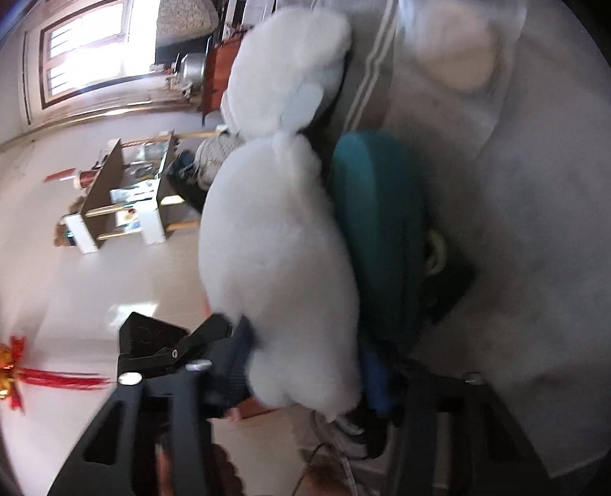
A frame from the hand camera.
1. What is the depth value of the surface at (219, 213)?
Its depth is about 0.137 m.
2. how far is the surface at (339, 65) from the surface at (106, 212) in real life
My estimate is 0.840 m.
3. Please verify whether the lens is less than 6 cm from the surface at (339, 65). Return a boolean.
False
